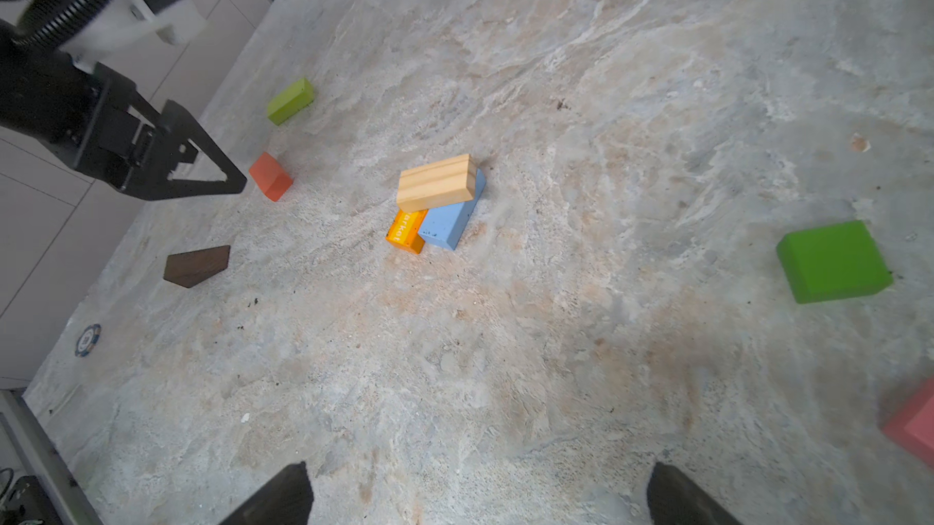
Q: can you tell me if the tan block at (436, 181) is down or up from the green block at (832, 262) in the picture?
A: up
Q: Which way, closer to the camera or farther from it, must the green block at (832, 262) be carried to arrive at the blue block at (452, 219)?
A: farther
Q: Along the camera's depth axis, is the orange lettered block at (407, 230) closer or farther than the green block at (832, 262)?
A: farther
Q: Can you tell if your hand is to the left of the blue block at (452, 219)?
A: No.
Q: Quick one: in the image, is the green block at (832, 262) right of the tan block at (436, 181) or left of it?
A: right
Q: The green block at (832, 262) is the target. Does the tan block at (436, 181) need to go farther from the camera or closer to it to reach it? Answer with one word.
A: closer
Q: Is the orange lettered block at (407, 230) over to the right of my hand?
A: No.
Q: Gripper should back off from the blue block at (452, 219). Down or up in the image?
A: down
